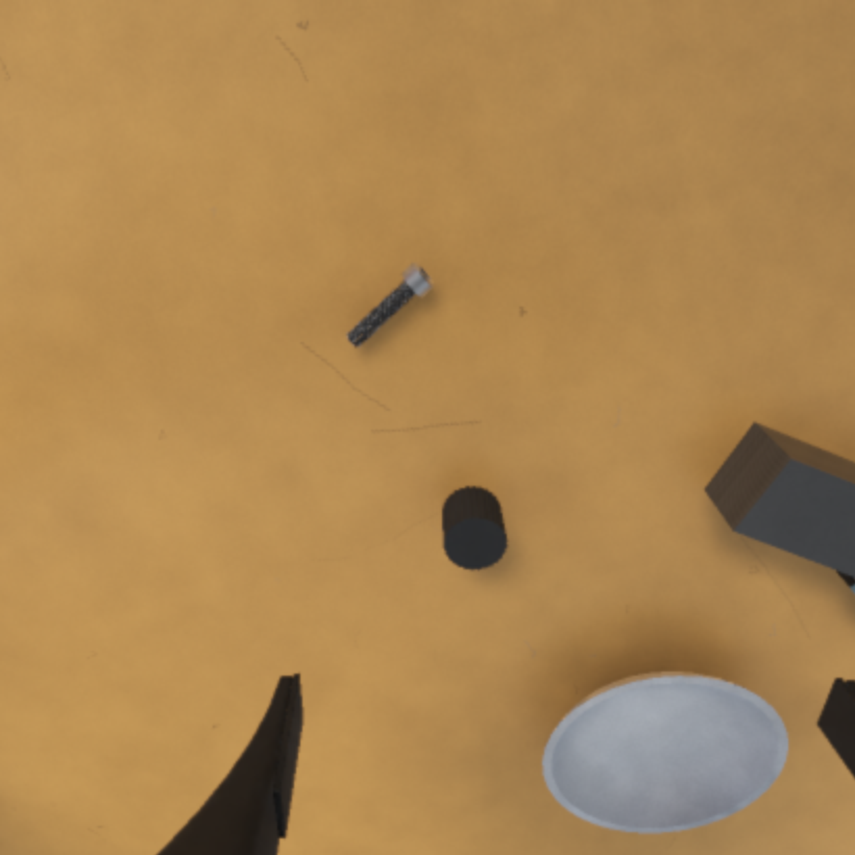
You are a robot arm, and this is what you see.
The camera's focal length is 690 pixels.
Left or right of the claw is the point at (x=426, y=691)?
I'm going with left.

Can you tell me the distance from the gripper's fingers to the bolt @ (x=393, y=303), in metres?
That's about 0.101 m.

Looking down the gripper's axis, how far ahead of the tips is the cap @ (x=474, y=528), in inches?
2.7 in more.

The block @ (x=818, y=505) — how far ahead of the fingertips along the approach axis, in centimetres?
6.2 cm more.

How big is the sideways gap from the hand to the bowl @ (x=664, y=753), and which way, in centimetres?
7.0 cm to the right, more or less.

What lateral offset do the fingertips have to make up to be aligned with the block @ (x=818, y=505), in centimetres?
Maybe 7.7 cm to the right.

